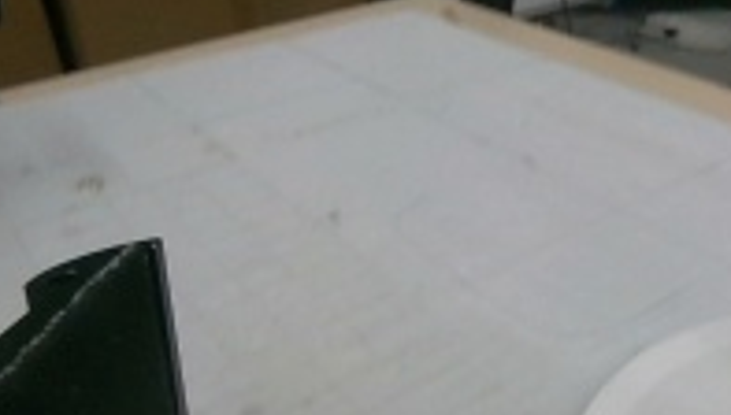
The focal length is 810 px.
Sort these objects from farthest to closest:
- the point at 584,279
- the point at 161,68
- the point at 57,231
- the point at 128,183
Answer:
the point at 161,68
the point at 128,183
the point at 57,231
the point at 584,279

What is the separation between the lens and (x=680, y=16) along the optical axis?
2783 mm

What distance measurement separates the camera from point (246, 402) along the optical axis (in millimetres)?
308

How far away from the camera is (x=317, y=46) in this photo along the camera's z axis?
686mm

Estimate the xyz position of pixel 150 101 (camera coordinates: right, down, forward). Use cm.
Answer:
(-15.0, -7.5, 60.2)

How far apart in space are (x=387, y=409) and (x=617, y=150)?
0.798 feet

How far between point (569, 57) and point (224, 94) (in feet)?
0.857

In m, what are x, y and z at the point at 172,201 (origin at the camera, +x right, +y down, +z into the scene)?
(-0.104, -0.003, 0.463)

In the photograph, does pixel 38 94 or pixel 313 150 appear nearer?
pixel 313 150

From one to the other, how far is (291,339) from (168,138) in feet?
0.798

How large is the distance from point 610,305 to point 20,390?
298mm

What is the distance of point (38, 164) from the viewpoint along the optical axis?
0.524 meters

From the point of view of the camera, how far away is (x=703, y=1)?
286.0cm

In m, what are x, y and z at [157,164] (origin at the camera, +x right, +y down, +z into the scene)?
(-0.123, -0.025, 0.508)

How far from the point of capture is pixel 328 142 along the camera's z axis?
509 millimetres

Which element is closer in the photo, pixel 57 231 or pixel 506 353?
pixel 506 353

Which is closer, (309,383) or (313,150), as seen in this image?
(309,383)

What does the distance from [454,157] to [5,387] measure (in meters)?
0.420

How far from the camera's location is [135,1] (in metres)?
1.910

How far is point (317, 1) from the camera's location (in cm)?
213.9

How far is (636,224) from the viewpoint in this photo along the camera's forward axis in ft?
1.272

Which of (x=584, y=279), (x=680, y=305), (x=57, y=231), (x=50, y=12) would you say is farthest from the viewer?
(x=50, y=12)

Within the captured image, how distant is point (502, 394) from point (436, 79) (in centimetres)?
34.1
